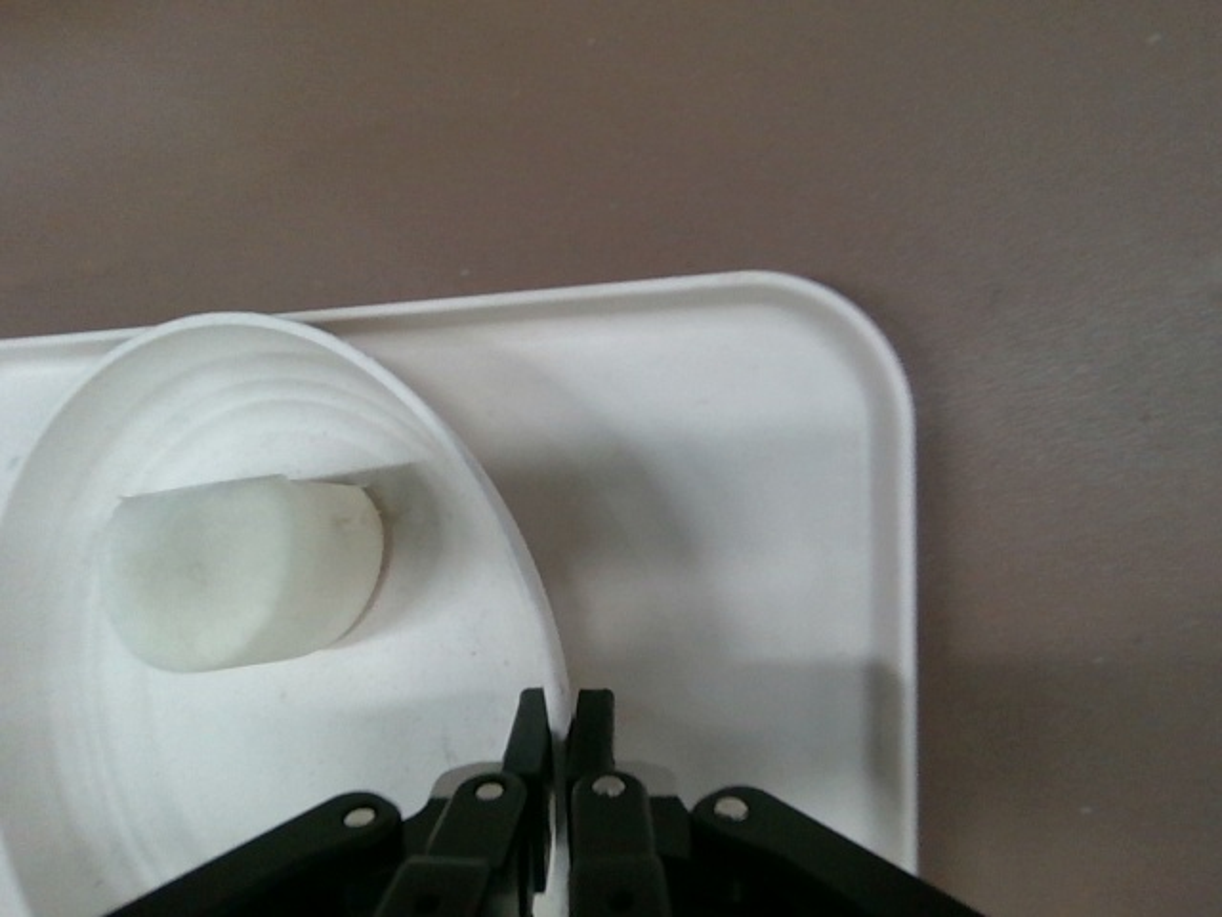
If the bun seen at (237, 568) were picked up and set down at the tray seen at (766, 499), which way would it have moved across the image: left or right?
Right.
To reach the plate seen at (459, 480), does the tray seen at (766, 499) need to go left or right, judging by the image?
Left.
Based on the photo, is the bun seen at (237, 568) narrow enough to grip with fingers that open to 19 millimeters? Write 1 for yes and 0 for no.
0
